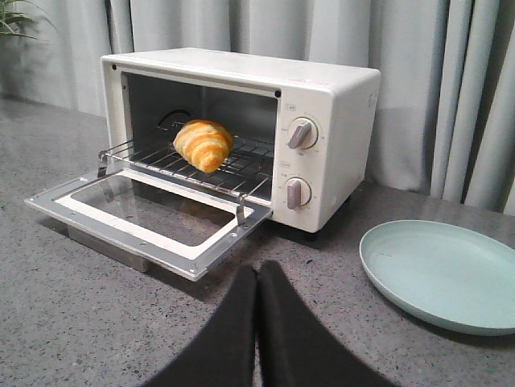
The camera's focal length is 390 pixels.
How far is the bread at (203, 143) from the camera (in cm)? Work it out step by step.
Actual size ~ 7.1 cm
Edges: (189, 162), (218, 123)
Size in the image = sqrt((218 - 189)**2 + (162 - 123)**2) = 49 px
Depth = focal length * actual size / size in the image = 390 * 7.1 / 49 = 56.5 cm
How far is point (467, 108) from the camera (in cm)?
63.4
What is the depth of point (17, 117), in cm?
99.0
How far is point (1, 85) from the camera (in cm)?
121.7
